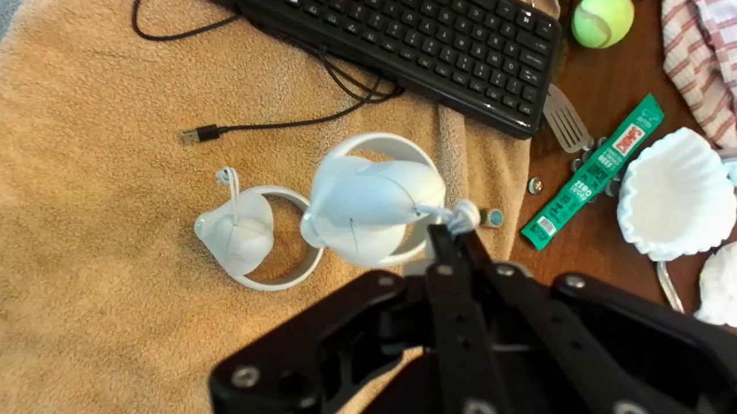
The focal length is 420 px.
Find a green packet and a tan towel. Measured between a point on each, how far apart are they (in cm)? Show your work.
Green packet: at (595, 173), depth ≈ 48.7 cm
Tan towel: at (116, 241), depth ≈ 35.5 cm
Difference in the image plane ≈ 47.7 cm
Depth difference = 48.7 - 35.5 = 13.2 cm
Total distance = √(difference in the image plane² + depth difference²) = √(47.7² + 13.2²) = 49.5 cm
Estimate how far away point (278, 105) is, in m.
0.40
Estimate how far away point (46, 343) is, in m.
0.34
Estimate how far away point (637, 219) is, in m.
0.47
